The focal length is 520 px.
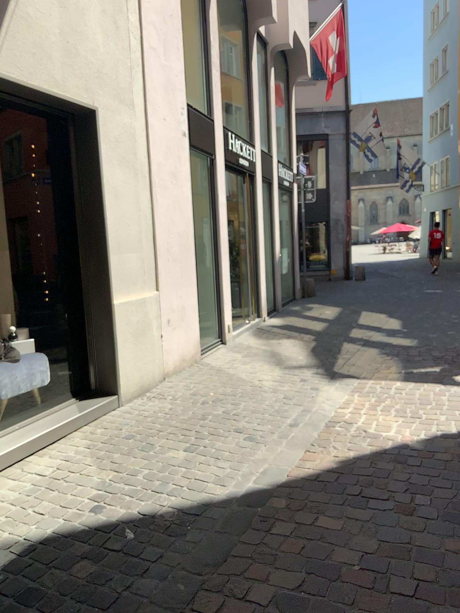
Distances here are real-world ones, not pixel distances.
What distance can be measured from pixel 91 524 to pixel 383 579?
1361 mm

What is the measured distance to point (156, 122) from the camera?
4.81 m

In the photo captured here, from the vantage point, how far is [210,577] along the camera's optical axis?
2.09 metres

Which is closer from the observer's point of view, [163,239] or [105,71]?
[105,71]

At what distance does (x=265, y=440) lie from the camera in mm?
3381

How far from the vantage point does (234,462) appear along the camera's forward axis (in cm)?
310

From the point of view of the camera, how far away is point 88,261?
157 inches

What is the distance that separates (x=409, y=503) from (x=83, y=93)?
3.44 meters

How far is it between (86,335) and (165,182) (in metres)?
1.75

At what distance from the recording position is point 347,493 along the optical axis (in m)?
2.67

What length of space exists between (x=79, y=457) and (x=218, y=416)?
1040 mm

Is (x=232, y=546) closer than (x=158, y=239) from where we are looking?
Yes

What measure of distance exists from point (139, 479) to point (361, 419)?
1.63m

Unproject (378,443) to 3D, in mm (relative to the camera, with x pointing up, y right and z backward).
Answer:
(-885, 944, -3301)

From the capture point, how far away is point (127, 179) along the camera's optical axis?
443cm

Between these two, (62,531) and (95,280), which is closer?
(62,531)

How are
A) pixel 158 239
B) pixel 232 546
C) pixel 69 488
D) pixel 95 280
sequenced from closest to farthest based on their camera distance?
pixel 232 546
pixel 69 488
pixel 95 280
pixel 158 239

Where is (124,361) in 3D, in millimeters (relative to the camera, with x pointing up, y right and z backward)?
(-479, -896, -4344)

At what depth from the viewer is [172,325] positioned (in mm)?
4930

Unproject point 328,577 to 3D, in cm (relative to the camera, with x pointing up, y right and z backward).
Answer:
(-108, 38, -204)

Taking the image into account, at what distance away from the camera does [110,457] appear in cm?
322

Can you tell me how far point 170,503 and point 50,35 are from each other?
306 cm

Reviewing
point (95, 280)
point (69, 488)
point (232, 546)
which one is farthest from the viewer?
point (95, 280)
